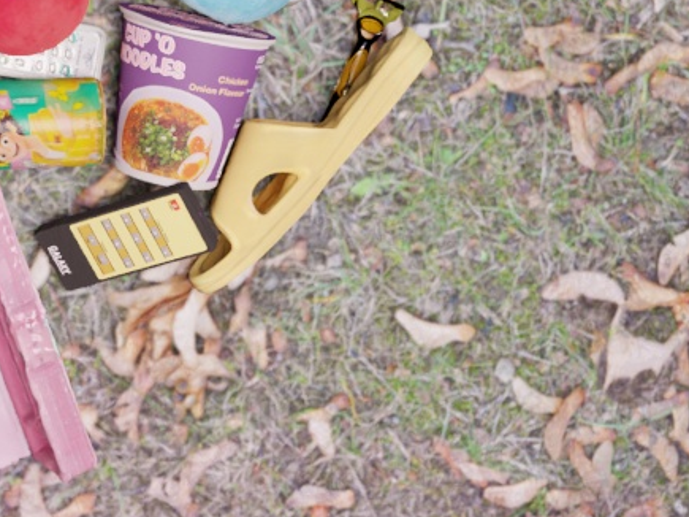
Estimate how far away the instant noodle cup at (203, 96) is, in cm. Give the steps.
Edges: (194, 13), (194, 189)
Physical size ≈ 13.4 cm
Size in the image = 189 - 13 = 176 px
Focal length ≈ 1450 px
Distance from the camera = focal length · physical size / size in the image = 1450 · 13.4 / 176 = 110.4 cm
